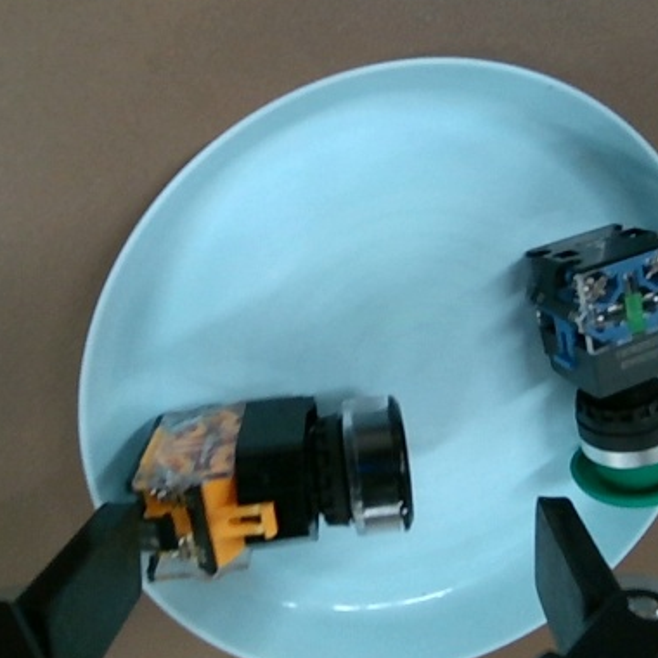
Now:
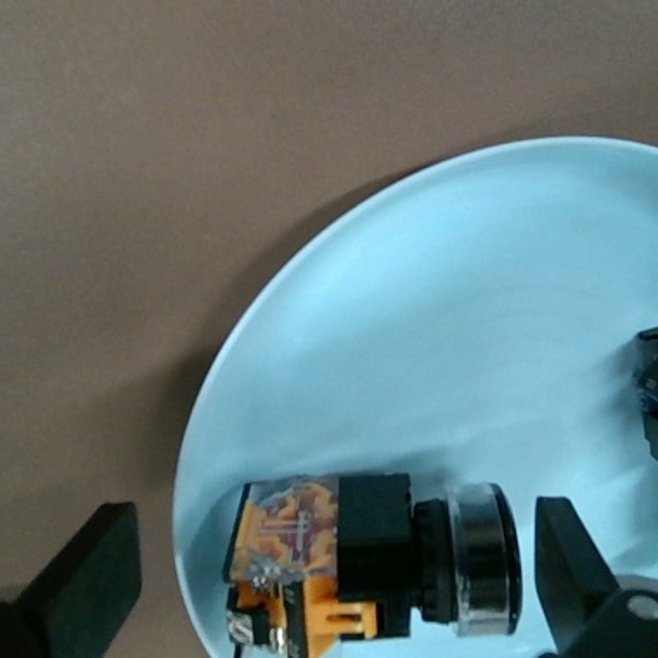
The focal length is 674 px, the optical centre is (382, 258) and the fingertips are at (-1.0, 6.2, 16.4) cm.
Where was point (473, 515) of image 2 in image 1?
[364, 421]
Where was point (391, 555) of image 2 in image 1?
[286, 460]
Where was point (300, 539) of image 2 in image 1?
[204, 454]
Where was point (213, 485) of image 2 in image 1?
[127, 414]
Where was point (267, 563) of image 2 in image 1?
[168, 473]
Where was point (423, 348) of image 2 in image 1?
[316, 276]
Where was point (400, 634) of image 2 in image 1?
[302, 534]
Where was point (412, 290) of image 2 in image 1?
[298, 220]
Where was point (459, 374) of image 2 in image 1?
[355, 300]
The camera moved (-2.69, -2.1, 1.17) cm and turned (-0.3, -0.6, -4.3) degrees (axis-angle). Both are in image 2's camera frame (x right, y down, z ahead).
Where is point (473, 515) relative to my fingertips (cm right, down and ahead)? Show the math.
In image 1: (364, 421)
Lens distortion: small
Corrected for the turn = (364, 421) rotated by (0.3, 0.6, 4.3) degrees = (359, 416)
Shift in x = 359 − 473 = -114 px
Pixels from centre = 359 − 382 = -23 px
Depth = (focal length × move right − pixels from centre × move ahead) / shift = (674 × (-2.69) − (-23) × 1.17) / (-114) = (-1813.06 − (-26.91)) / (-114) = -1786.15 / (-114) = 15.7 cm
Right of the camera = (x − centre x) × depth / focal length = (473 − 382) × 15.7 / 674 = 2.1 cm
Down from the camera = (y − centre y) × depth / focal length = (515 − 258) × 15.7 / 674 = 6.0 cm
From the fingertips = (right, down, depth) − fingertips = (2.1, 6.0, 15.7) − (-1.0, 6.2, 16.4) = (3.1, -0.2, -0.7) cm
Between the fingers? maybe
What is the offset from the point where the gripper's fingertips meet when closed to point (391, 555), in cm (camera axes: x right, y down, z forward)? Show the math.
In image 1: (286, 460)
Lens distortion: small
Corrected for the turn = (286, 460) rotated by (0.3, 0.6, 4.3) degrees = (279, 448)
Shift in x = 279 − 391 = -112 px
Pixels from centre = 279 − 382 = -103 px
Depth = (focal length × move right − pixels from centre × move ahead) / shift = (674 × (-2.69) − (-103) × 1.17) / (-112) = (-1813.06 − (-120.51)) / (-112) = -1692.55 / (-112) = 15.1 cm
Right of the camera = (x − centre x) × depth / focal length = (391 − 382) × 15.1 / 674 = 0.2 cm
Down from the camera = (y − centre y) × depth / focal length = (555 − 258) × 15.1 / 674 = 6.7 cm
From the fingertips = (right, down, depth) − fingertips = (0.2, 6.7, 15.1) − (-1.0, 6.2, 16.4) = (1.2, 0.5, -1.3) cm
Between the fingers? yes
